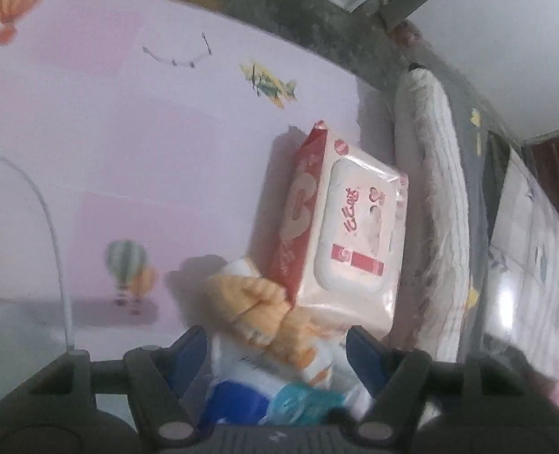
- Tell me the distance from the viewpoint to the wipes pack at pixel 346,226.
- The depth is 27.6 cm.
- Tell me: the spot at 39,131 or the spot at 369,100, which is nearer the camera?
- The spot at 39,131 is closest.
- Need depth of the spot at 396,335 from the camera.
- Depth: 31.1 cm.
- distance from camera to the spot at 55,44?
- 21.7 cm, roughly.
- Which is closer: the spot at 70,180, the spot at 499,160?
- I'd say the spot at 70,180.
